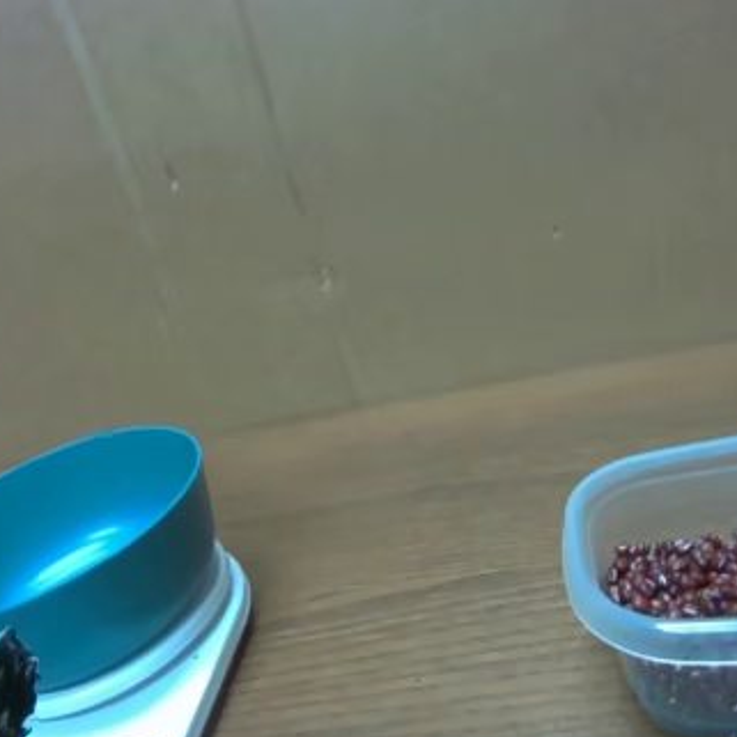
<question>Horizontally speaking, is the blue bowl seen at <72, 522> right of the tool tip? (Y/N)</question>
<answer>N</answer>
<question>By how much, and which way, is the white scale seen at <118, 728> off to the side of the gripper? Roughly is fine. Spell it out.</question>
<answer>left by one hundred thirty-one millimetres</answer>
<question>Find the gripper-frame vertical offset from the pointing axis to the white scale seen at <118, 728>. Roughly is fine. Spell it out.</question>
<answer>down by two hundred six millimetres</answer>
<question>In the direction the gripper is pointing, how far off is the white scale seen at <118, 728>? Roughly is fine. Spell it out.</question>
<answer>one hundred seventy-six millimetres</answer>
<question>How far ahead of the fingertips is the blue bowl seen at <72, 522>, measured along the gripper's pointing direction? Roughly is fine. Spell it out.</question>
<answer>three hundred nine millimetres</answer>
